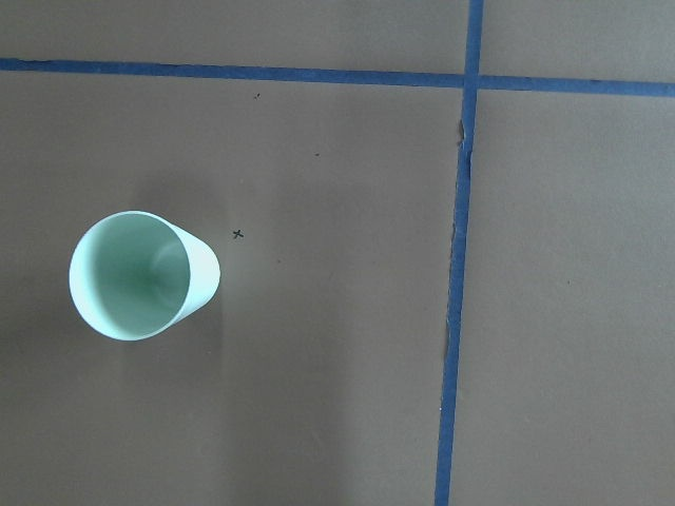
Question: Less than 210 millimetres from the camera: is that where the spot at pixel column 220, row 193 is? Return a boolean.
Answer: False

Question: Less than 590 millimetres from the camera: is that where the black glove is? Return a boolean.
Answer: Not in view.

